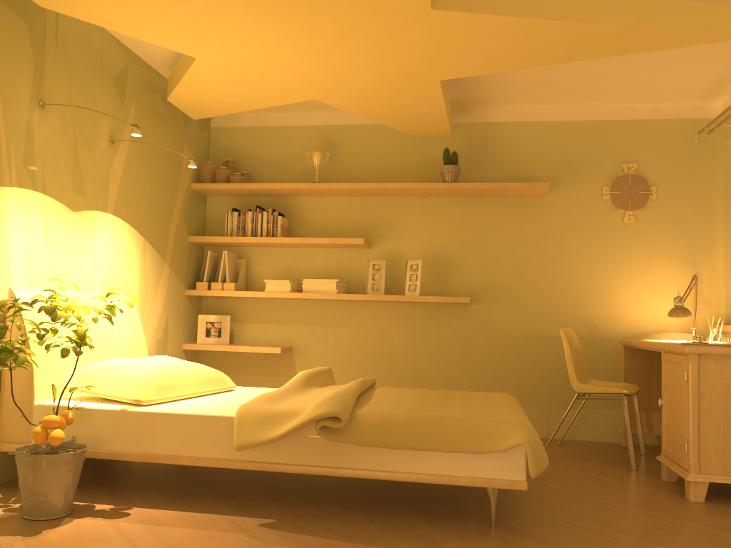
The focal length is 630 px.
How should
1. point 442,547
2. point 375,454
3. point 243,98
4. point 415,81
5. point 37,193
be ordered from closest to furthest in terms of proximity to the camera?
point 442,547
point 375,454
point 37,193
point 415,81
point 243,98

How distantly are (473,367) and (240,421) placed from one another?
7.97 ft

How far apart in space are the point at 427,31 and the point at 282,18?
2.22 feet

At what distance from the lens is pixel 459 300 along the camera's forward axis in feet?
14.3

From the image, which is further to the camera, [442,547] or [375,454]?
[375,454]

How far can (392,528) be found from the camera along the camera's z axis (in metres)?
2.44

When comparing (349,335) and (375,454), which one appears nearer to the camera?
(375,454)

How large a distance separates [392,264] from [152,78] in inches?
82.5

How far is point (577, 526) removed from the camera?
8.30 ft

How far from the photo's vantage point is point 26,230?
3.00 metres

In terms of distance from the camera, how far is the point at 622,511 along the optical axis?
9.04ft

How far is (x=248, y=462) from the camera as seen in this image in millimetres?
2585

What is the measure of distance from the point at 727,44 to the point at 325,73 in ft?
7.39

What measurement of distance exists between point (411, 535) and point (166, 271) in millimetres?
2745

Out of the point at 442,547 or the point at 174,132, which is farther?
the point at 174,132

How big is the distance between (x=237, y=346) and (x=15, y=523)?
7.58ft

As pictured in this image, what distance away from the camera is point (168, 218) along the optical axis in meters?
4.41

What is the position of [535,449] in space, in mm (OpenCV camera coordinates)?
(626, 647, 2337)

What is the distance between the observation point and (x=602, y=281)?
4515 mm

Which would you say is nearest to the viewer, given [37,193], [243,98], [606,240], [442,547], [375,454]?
[442,547]

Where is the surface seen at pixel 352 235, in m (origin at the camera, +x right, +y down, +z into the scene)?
(-0.10, -0.30, 4.83)

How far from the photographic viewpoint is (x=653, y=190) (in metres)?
4.50

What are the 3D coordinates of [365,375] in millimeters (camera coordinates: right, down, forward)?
(-3, 761, 4736)
